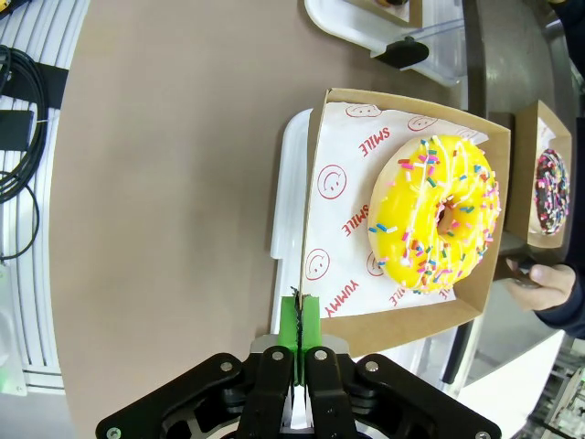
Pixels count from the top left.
lens-to-pixel (194, 110) distance: 336 mm.
pixel (252, 57) camera distance: 353 mm.
pixel (529, 388) range from camera: 1078 mm.
pixel (207, 252) range from camera: 369 mm.
depth to pixel (130, 191): 320 mm.
sensor-to-pixel (203, 228) distance: 363 mm.
